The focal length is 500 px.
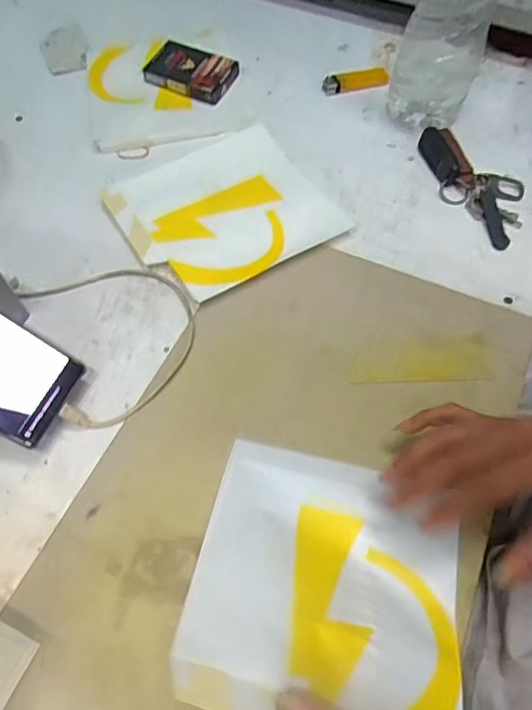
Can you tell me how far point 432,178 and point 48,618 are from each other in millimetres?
527

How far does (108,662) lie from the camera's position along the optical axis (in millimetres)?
320

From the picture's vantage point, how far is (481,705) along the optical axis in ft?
1.126

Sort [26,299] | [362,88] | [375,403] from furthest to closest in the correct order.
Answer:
[362,88]
[26,299]
[375,403]

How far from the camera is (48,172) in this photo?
0.547 meters

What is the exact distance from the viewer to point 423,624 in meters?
0.324

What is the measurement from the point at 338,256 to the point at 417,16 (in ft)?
0.828

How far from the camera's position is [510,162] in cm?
55.2

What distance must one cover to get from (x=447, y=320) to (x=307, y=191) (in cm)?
19.8

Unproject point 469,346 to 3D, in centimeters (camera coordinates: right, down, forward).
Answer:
(17.9, -0.7, 44.2)

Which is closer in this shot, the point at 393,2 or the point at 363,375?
the point at 363,375

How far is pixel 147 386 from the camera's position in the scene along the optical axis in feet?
1.375

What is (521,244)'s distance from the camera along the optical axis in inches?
19.56

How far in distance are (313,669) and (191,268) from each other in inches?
13.00

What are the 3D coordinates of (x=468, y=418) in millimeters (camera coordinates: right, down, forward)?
(139, 44, 344)

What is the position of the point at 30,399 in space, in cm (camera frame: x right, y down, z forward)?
(-17.6, 3.3, 37.6)

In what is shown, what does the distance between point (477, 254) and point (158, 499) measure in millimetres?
372

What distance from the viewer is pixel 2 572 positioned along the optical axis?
34.8 cm

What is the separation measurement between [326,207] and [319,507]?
1.007 ft

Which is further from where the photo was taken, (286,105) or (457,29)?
(286,105)

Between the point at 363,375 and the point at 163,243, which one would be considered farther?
the point at 163,243

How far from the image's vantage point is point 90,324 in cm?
44.9

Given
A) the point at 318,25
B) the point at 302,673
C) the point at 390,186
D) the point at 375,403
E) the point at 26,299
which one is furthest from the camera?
the point at 318,25
